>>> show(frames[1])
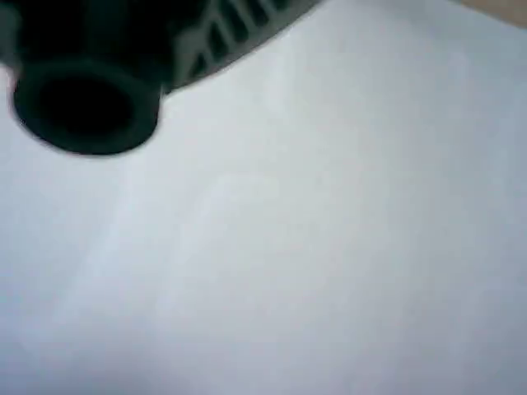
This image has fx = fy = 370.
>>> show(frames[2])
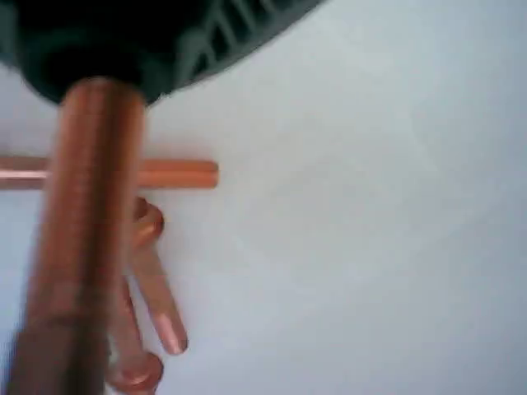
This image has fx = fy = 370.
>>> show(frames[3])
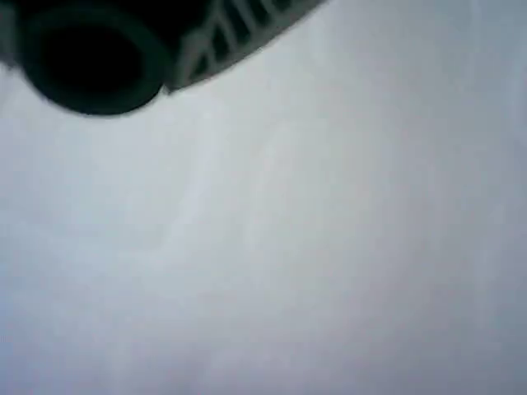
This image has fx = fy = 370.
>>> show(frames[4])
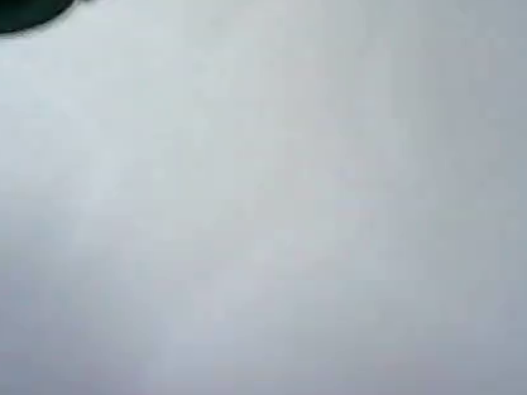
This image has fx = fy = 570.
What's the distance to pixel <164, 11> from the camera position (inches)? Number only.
6.1
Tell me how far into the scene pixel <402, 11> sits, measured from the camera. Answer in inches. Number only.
6.1
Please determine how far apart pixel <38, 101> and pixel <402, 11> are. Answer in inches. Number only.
4.3
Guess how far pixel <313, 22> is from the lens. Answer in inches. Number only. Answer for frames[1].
7.0
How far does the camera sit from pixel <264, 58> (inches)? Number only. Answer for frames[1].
7.3
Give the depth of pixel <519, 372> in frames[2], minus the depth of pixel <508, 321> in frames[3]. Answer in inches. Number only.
-2.6
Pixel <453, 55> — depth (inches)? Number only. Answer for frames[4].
6.4
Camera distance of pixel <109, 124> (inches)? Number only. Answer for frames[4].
6.9
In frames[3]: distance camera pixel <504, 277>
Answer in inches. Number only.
9.7
